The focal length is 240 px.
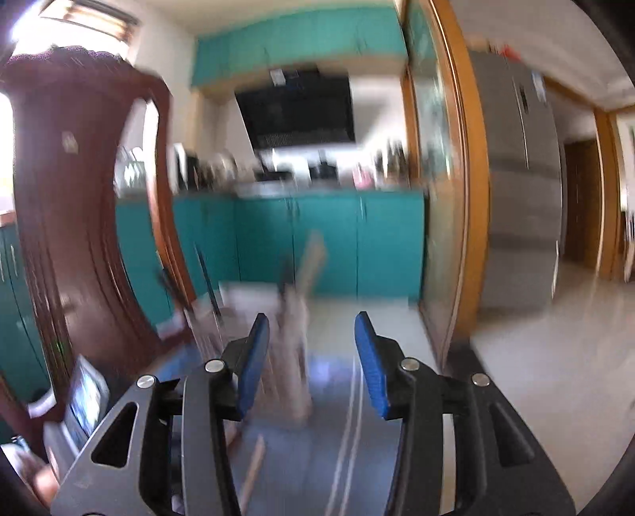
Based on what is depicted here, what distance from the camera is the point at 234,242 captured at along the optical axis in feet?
5.313

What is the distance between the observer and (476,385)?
0.196 ft

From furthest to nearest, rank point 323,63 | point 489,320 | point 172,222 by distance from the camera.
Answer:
point 323,63 > point 489,320 > point 172,222

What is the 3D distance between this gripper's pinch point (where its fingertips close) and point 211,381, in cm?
7.2

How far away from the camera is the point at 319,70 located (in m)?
1.537

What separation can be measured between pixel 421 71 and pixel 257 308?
1700mm

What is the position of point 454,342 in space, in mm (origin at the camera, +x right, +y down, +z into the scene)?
(720, 433, 1041)

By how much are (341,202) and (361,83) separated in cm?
125.9

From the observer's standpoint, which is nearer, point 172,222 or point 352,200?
point 172,222

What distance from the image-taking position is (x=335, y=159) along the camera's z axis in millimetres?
1913

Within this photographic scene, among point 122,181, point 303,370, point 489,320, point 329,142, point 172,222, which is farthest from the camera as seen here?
point 329,142

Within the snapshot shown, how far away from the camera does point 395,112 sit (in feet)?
5.738

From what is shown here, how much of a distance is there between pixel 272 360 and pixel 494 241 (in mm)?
1459

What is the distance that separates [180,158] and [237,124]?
117.2cm

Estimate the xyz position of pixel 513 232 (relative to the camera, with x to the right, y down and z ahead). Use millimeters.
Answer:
(1223, -151, 1115)

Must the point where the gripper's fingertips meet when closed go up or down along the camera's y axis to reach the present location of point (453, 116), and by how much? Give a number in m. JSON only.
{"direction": "up", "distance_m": 0.630}

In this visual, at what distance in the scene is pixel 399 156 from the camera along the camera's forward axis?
166.0 centimetres

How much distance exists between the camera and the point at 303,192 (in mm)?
1497

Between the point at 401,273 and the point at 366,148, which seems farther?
the point at 366,148

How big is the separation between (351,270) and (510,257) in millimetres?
1059

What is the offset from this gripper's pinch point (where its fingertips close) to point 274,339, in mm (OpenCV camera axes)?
(-42, 49, 115)

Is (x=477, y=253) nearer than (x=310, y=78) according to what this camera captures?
Yes

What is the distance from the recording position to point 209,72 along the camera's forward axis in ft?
4.988

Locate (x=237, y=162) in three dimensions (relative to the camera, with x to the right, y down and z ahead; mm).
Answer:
(-687, -864, 2046)

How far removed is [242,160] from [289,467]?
7.330 ft

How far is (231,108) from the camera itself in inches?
77.92

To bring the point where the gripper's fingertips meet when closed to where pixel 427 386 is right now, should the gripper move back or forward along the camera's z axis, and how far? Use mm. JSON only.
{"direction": "back", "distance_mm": 66}
